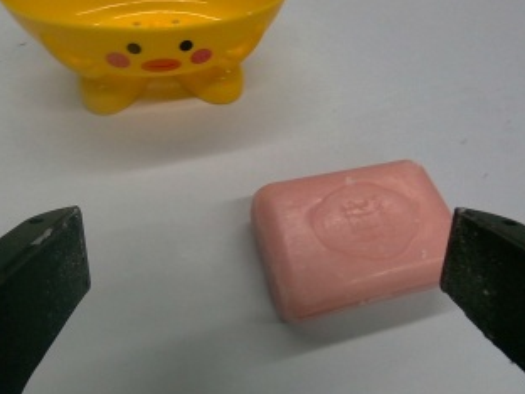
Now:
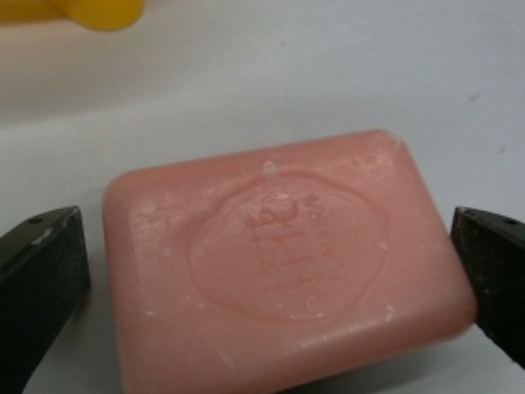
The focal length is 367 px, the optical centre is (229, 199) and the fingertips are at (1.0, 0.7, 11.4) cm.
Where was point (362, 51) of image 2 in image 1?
[387, 113]
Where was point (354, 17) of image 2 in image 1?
[379, 92]
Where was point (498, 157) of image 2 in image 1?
[483, 179]
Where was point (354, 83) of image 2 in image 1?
[383, 134]
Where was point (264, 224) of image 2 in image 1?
[350, 209]
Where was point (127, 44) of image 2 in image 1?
[235, 112]
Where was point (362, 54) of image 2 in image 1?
[387, 116]
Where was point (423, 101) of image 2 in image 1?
[430, 145]
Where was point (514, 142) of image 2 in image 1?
[493, 170]
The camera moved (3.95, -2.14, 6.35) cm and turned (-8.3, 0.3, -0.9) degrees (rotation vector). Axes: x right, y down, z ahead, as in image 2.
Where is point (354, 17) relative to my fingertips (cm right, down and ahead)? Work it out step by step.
Match in image 1: (379, 92)
Lens distortion: small
Without the rotation = (379, 92) rotated by (8.3, -0.3, 0.9) degrees = (387, 34)
Parallax in x = 387 - 354 = 33 px
Pixels from centre = 387 - 229 = 158 px
Depth = (focal length * move right - pixels from centre * move ahead) / parallax = (367 * 3.95 - 158 * 6.35) / 33 = (1449.65 - 1003.3) / 33 = 446.35 / 33 = 13.5 cm
Right of the camera = (x - centre x) * depth / focal length = (354 - 229) * 13.5 / 367 = 4.6 cm
Down from the camera = (y - centre y) * depth / focal length = (17 - 199) * 13.5 / 367 = -6.7 cm
Offset = (right, down, depth) - fingertips = (4.6, -6.7, 13.5) - (1.0, 0.7, 11.4) = (3.6, -7.4, 2.1) cm
Would the fingertips close on that exact spot? no
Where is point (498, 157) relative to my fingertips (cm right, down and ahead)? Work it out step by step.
Match in image 1: (483, 179)
Lens distortion: small
Without the rotation = (483, 179) rotated by (8.3, -0.3, 0.9) degrees = (485, 129)
Parallax in y = 129 - 157 = -28 px
Pixels from centre = 129 - 199 = -70 px
Depth = (focal length * move down - pixels from centre * move ahead) / parallax = (367 * (-2.14) - (-70) * 6.35) / (-28) = (-785.38 - (-444.5)) / (-28) = -340.88 / (-28) = 12.2 cm
Right of the camera ~ 9.1 cm
Down from the camera ~ -1.4 cm
Offset = (right, down, depth) - fingertips = (9.1, -1.4, 12.2) - (1.0, 0.7, 11.4) = (8.1, -2.1, 0.8) cm
Would the fingertips close on that exact spot? no
